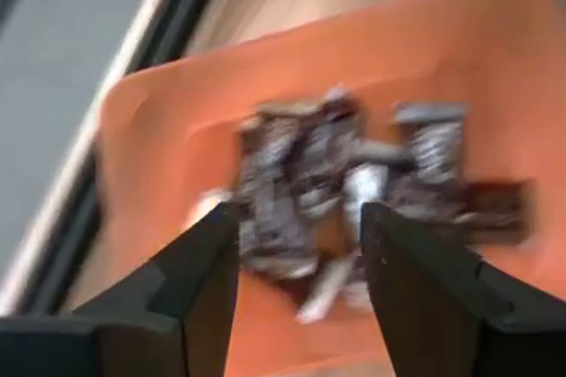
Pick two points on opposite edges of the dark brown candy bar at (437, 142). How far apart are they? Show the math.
Real span ~ 2.5 cm
Edges: (405, 142), (462, 142)
Apparent span = 462 - 405 = 57 px
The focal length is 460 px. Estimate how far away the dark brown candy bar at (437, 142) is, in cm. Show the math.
Depth = focal length * real span / apparent span = 460 * 2.5 / 57 = 20.2 cm
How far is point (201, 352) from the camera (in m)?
0.070
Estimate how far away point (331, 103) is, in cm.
22.5
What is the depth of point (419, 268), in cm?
7.4
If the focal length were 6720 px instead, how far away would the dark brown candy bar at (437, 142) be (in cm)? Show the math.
Depth = focal length * real span / apparent span = 6720 * 2.5 / 57 = 294.7 cm
